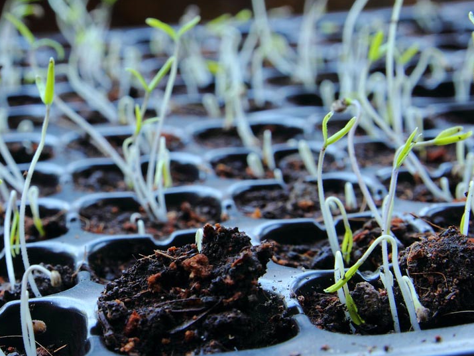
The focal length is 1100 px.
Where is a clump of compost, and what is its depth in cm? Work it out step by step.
Location: (194, 299)
Endpoints: (99, 316), (279, 296)
Apparent size = √((279 − 99)² + (316 − 296)²) = 181 px
Real size ≈ 3.4 cm
Depth = focal length × real size ÷ apparent size = 1100 × 3.4 ÷ 181 = 20.7 cm
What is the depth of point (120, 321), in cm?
21.0
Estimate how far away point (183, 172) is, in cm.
30.2
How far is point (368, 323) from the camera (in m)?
0.214
